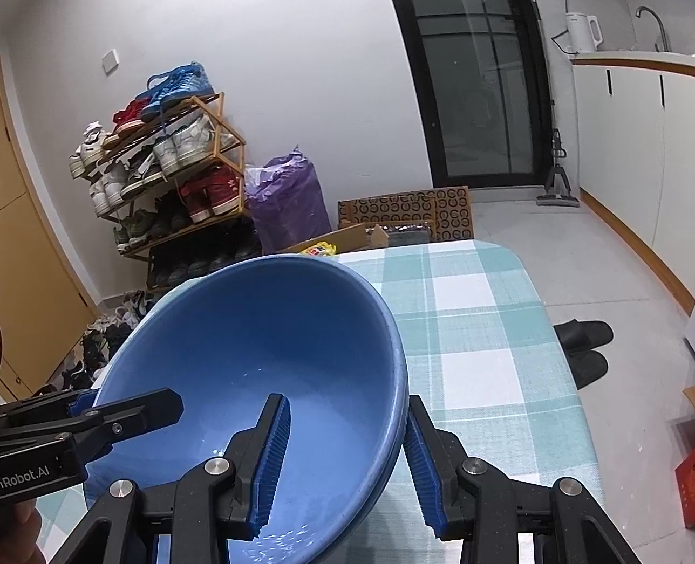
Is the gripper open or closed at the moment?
Partly open, around the bowl's rim
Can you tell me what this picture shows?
A black gripper with blue pads holds the rim of a large blue bowl above a table with a checked cloth, in a room with shoes on a rack, a plastic bag and a kitchen counter.
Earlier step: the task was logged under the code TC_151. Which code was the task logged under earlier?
The task was logged under the code TC_151.
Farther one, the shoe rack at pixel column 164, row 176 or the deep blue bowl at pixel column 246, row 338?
shoe rack
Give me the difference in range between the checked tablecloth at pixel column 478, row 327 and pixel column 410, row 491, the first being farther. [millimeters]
140
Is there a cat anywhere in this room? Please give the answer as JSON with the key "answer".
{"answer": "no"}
